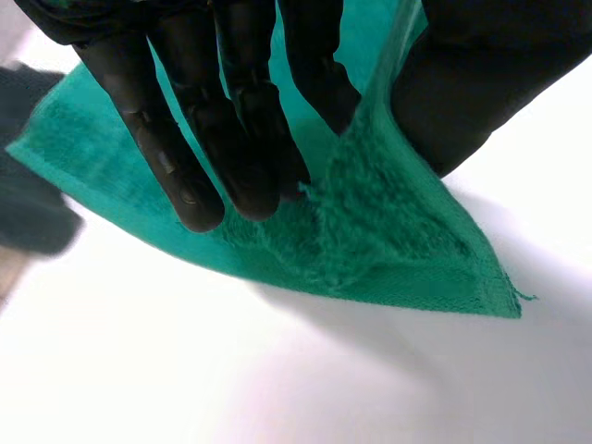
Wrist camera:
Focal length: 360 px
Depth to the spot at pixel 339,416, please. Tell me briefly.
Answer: 23.5 centimeters, roughly.
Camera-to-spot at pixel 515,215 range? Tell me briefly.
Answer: Somewhere near 26.8 centimeters.
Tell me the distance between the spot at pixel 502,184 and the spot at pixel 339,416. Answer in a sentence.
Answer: The distance is about 20.9 centimeters.
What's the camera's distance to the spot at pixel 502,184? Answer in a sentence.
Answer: It's 27.8 centimeters away.
